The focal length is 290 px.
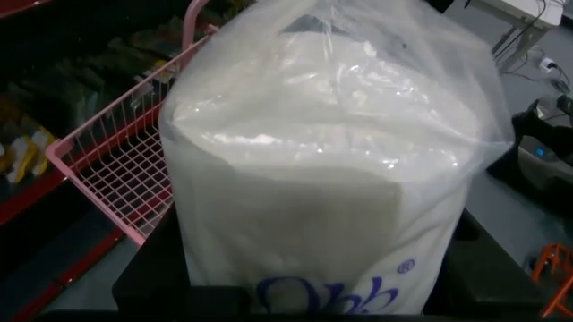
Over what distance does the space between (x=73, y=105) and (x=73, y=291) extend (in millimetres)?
642

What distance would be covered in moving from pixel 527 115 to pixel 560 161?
0.29 m

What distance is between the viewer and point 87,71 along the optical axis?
82.8cm

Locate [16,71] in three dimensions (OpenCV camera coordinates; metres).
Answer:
(-0.684, -0.230, 0.747)

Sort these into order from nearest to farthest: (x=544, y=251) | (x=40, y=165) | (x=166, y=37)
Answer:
1. (x=40, y=165)
2. (x=166, y=37)
3. (x=544, y=251)

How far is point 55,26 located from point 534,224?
2.13 meters

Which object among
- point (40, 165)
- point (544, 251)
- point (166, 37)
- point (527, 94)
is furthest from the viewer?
point (527, 94)

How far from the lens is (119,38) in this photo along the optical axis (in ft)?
3.00

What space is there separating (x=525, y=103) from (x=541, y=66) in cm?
46.7

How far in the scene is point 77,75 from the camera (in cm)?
81.3

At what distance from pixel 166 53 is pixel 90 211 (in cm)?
61.7

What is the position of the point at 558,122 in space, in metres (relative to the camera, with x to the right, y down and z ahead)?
(1.481, -0.208, 1.583)

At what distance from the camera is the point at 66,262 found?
96.5 cm

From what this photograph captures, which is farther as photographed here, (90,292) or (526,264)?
(526,264)

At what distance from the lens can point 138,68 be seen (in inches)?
34.81

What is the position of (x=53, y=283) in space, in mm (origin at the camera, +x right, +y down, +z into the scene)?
(-743, 392, 940)

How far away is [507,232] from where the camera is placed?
144.1cm

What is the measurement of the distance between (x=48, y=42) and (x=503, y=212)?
1.96 m

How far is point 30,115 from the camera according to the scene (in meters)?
0.72

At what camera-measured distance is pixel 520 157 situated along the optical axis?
1.48 metres

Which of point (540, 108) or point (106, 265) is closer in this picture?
point (106, 265)

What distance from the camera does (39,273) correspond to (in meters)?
0.94

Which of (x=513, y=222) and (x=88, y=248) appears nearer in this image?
(x=88, y=248)
